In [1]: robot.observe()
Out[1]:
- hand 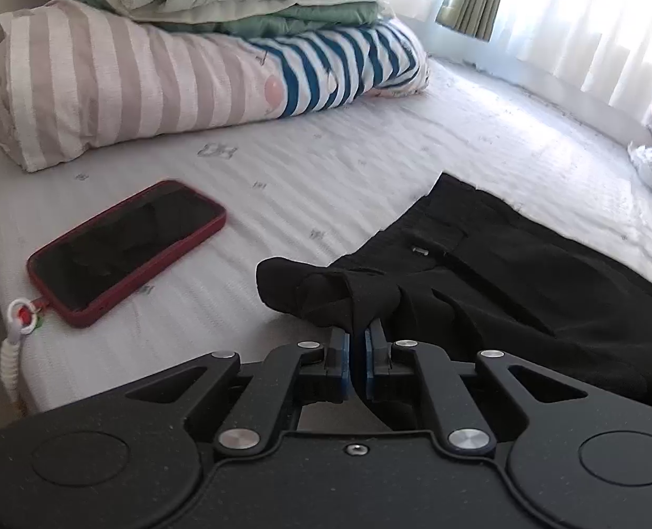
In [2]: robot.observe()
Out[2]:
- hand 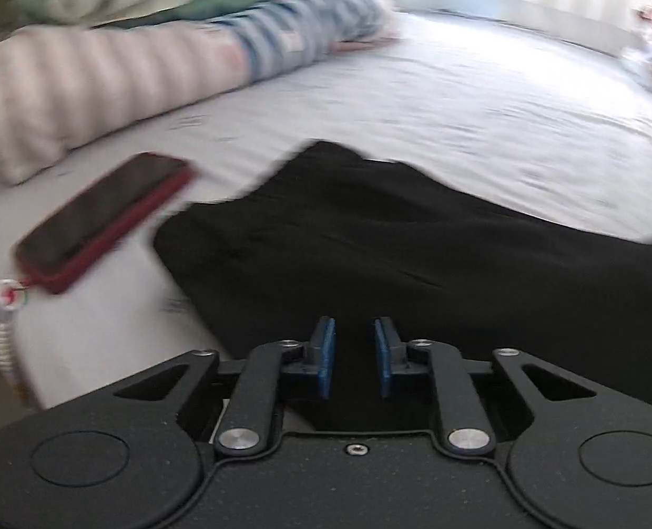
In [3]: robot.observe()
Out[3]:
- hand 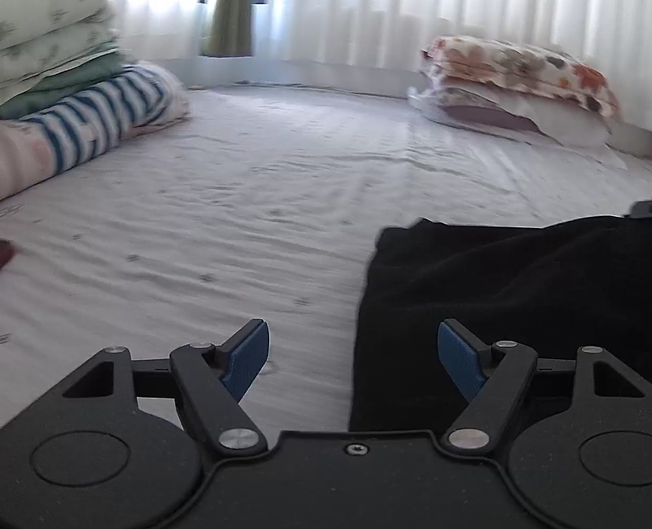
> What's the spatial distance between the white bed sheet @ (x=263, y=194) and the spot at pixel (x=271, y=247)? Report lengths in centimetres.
13.9 cm.
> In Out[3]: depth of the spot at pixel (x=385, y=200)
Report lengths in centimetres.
50.7 cm.
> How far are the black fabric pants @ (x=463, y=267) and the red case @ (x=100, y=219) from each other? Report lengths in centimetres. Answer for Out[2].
25.0 cm.
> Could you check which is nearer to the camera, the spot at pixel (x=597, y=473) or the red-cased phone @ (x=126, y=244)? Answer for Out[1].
The spot at pixel (x=597, y=473).
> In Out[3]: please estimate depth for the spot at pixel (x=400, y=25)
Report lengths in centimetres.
142.6 cm.
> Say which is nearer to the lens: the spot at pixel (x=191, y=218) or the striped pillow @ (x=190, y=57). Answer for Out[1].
The spot at pixel (x=191, y=218).
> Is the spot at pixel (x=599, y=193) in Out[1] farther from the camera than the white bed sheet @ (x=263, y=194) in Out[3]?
Yep.
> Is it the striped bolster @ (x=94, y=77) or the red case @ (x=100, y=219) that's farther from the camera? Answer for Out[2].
The striped bolster.
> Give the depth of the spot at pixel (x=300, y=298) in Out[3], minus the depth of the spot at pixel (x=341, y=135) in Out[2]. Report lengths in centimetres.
-6.8 cm.
